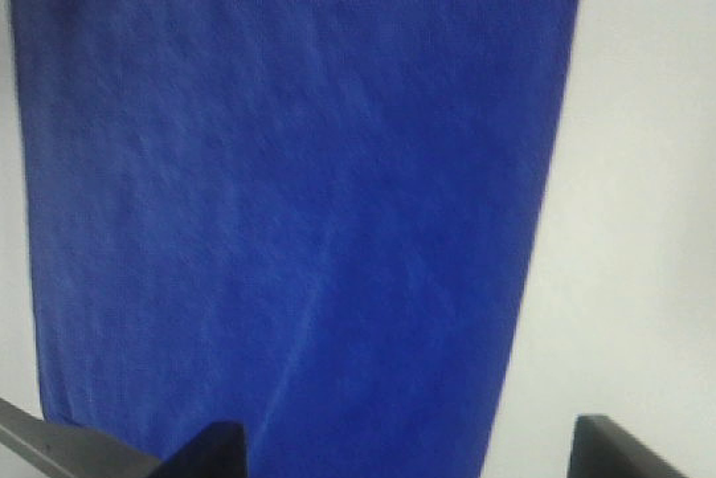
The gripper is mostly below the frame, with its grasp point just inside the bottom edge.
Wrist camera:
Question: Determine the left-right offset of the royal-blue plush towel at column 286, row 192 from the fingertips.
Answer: 5.2 cm to the left

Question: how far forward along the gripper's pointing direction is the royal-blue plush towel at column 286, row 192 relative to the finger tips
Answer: Approximately 21.9 cm

